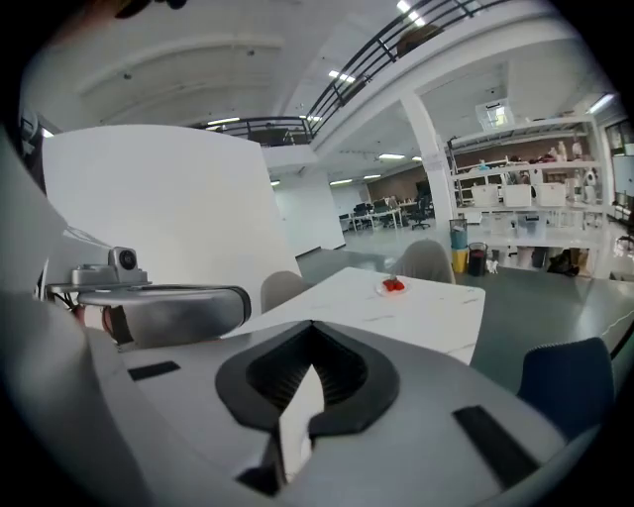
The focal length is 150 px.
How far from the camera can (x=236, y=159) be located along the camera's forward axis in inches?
48.21

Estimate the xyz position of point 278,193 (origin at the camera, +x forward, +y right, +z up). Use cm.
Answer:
(433.0, -113.7, 174.6)

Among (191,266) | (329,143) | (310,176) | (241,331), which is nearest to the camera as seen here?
(241,331)

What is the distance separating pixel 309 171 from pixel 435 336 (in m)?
4.804

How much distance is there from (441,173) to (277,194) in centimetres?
405.4

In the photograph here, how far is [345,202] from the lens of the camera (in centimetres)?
570.6

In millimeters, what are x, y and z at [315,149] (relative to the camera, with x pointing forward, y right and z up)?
(3162, -15, 2425)

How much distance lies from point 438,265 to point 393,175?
652.0 centimetres

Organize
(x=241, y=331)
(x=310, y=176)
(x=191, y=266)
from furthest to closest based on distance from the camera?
(x=310, y=176) → (x=191, y=266) → (x=241, y=331)

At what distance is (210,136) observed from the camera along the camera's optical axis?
1052 millimetres

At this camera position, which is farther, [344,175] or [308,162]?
[344,175]

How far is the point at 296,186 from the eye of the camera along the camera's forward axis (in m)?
4.503

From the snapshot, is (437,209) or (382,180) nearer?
(437,209)

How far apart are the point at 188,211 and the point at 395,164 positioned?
7012 millimetres

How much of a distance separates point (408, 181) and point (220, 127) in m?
6.726

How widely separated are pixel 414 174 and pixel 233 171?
6752 millimetres

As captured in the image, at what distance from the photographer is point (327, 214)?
4998 mm

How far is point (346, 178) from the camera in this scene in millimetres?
5328

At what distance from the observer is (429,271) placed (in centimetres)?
74.3

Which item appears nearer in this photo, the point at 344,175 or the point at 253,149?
the point at 253,149

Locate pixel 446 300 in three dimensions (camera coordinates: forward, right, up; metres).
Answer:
(0.380, 0.420, -0.161)

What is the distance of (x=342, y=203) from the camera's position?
222.94 inches

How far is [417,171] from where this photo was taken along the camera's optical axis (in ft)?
16.675
